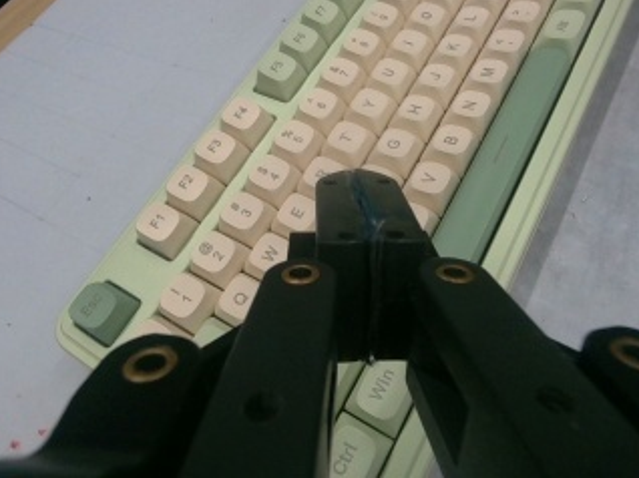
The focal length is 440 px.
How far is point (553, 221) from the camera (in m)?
0.174
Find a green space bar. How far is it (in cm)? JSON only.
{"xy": [481, 197], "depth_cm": 15.4}
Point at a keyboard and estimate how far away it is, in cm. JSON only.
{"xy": [422, 89], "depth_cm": 18.1}
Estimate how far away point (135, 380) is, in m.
0.059
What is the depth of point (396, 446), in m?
0.129
